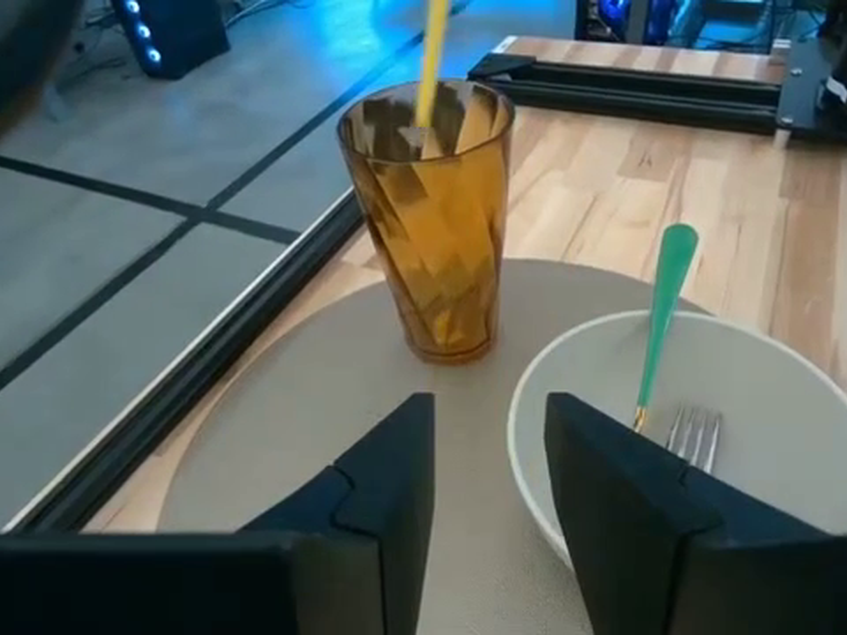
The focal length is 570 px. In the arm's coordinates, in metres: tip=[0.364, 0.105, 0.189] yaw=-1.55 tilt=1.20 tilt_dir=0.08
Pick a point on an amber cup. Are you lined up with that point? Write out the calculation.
Amber cup: pixel (429, 223)
Spot straight below the gripper: below the picture
Error right in the picture: about -0.027 m
Error up in the picture: about 0.181 m
Picture right, in the arm's axes = (cos(yaw), sin(yaw)) = (cos(-1.55), sin(-1.55)) = (0.021, -1.000)
Picture up, in the arm's axes = (-sin(yaw), cos(yaw)) = (1.000, 0.021)
Move = error right * picture right + error up * picture up = -0.027 * (0.021, -1.000) + 0.181 * (1.000, 0.021) = (0.180, 0.031) m
New position = tip + move = (0.364, 0.105) + (0.180, 0.031) = (0.544, 0.136) m
Length of the move = sqrt(0.180^2 + 0.031^2) = 0.183 m
Lined up (within 0.02 m)? 0.183 >= 0.02, so no
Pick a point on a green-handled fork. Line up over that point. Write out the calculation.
Green-handled fork: pixel (662, 318)
Spot straight below the gripper: below the picture
Error right in the picture: about 0.086 m
Error up in the picture: about 0.153 m
Picture right, in the arm's axes = (cos(yaw), sin(yaw)) = (cos(-1.55), sin(-1.55)) = (0.021, -1.000)
Picture up, in the arm's axes = (-sin(yaw), cos(yaw)) = (1.000, 0.021)
Move = error right * picture right + error up * picture up = 0.086 * (0.021, -1.000) + 0.153 * (1.000, 0.021) = (0.155, -0.083) m
New position = tip + move = (0.364, 0.105) + (0.155, -0.083) = (0.519, 0.022) m
Length of the move = sqrt(0.155^2 + (-0.083)^2) = 0.176 m
Already lined up (within 0.02 m)? 0.176 >= 0.02, so no
